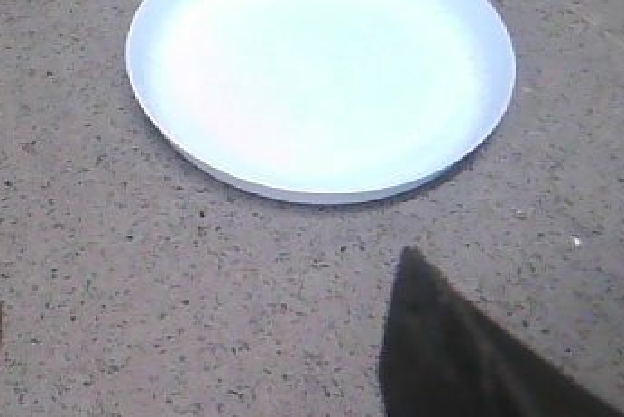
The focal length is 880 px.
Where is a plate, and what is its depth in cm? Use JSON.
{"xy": [323, 67], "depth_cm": 43.3}
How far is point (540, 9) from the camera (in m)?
0.46
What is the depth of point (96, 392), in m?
0.33
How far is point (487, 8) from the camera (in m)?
0.44
